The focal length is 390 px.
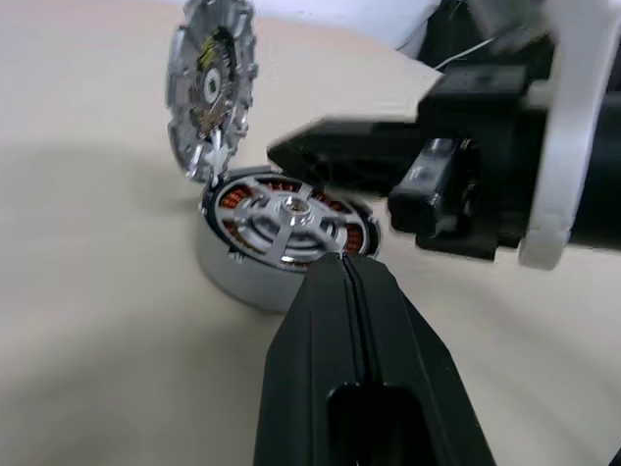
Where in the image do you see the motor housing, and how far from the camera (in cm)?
(286, 238), 18.0 cm

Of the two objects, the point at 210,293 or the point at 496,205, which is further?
the point at 210,293

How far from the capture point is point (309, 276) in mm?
82

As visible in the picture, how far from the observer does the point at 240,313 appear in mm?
179

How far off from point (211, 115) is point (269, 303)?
91 millimetres

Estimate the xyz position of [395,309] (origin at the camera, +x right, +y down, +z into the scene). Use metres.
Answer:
(0.016, 0.014, 0.070)

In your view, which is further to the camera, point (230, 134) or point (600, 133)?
point (230, 134)

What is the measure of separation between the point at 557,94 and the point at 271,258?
0.118 m

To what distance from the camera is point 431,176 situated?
95 millimetres

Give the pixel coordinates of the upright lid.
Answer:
(211, 89)

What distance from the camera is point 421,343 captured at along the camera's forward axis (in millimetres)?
64

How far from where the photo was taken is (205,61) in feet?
0.517

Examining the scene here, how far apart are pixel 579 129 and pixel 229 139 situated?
0.503 feet

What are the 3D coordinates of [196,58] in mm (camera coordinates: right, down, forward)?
(-44, -68, 149)

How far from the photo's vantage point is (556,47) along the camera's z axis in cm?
8.7

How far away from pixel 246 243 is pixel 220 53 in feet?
0.274

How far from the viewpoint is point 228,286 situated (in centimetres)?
17.9

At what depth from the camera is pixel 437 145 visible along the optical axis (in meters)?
0.107

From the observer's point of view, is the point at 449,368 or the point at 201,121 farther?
the point at 201,121
